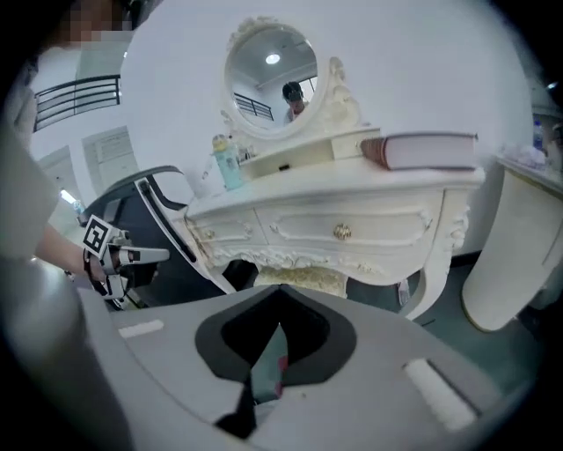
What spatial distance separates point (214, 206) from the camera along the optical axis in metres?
0.351

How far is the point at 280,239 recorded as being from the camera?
1.091 feet

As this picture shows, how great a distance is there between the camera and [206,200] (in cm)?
48.0

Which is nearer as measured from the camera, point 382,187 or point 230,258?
point 382,187

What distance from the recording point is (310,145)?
463mm

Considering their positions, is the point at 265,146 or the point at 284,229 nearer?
the point at 284,229

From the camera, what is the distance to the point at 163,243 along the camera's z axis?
58.6cm

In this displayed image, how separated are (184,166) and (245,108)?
68.0cm

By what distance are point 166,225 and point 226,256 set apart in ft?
1.571

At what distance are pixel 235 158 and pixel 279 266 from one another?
1.441 ft

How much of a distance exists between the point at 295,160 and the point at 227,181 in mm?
294

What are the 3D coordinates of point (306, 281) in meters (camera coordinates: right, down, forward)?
(0.091, 0.217, 0.464)

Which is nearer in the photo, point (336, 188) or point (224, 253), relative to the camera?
point (336, 188)

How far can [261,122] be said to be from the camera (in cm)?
55.8

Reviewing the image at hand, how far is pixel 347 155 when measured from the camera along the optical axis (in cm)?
39.2

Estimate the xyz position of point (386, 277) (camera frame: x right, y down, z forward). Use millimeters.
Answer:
(233, 122, 241)

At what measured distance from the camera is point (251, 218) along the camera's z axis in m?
0.334

